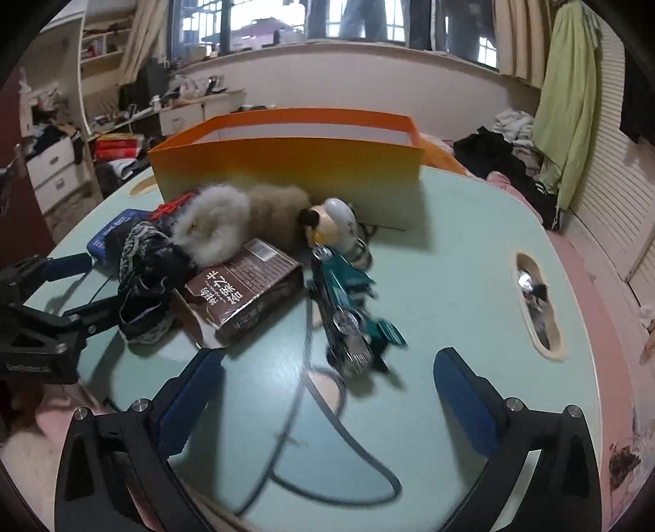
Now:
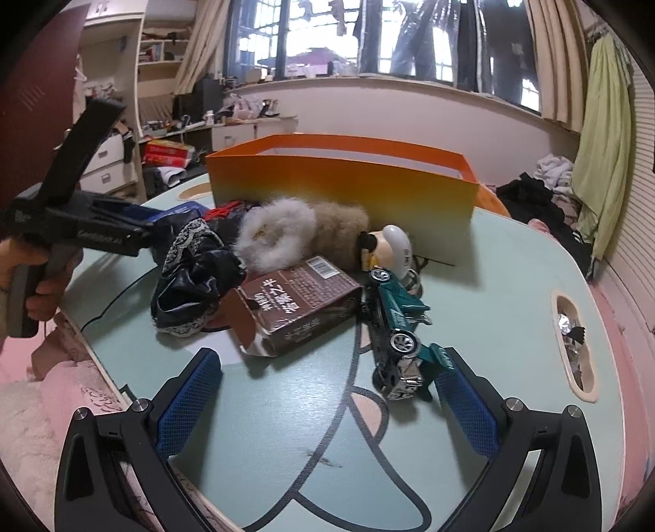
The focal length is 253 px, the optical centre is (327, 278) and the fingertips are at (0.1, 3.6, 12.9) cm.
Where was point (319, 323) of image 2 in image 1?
[265, 307]
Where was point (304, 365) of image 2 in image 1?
[258, 350]
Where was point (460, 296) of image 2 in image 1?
[412, 261]
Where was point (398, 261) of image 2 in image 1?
[342, 234]
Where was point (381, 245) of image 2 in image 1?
[323, 220]
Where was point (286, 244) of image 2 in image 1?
[223, 233]
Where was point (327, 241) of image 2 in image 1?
[263, 224]
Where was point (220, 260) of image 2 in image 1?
[167, 259]
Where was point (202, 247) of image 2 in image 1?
[150, 249]
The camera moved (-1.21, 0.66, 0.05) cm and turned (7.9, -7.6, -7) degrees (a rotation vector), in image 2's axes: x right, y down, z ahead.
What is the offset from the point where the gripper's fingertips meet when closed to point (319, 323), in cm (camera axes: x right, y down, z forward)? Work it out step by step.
Same point in image 1: (265, 307)
Lens distortion: small
With the camera's turn undone = (265, 307) rotated by (-7.9, 7.6, 7) degrees = (293, 336)
Disparity in x = 293 − 319 = -26 px
Pixels from centre = 293 − 327 = -34 px
Depth = (focal length × move right − pixels from centre × move ahead) ÷ disparity = (253 × (-1.21) − (-34) × 0.05) ÷ (-26) = (-306.13 − (-1.7)) ÷ (-26) = -304.43 ÷ (-26) = 11.7 cm
Right of the camera = (x − centre x) × depth ÷ focal length = (319 − 327) × 11.7 ÷ 253 = -0.4 cm
Down from the camera = (y − centre y) × depth ÷ focal length = (323 − 278) × 11.7 ÷ 253 = 2.1 cm
Offset = (right, down, depth) − fingertips = (-0.4, 2.1, 11.7) − (0.1, 3.6, 12.9) = (-0.5, -1.5, -1.2) cm
Would closing now pinch that exact spot? maybe
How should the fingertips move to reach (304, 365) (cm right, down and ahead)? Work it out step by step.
Same point in image 1: (258, 350)
Lens distortion: too large to triangulate
Depth by eye ≈ 11.6 cm
Right of the camera ≈ -1.1 cm
Down from the camera ≈ 4.2 cm
Offset = (right, down, depth) − fingertips = (-1.1, 4.2, 11.6) − (0.1, 3.6, 12.9) = (-1.2, 0.6, -1.3) cm
Would closing now pinch that exact spot? yes
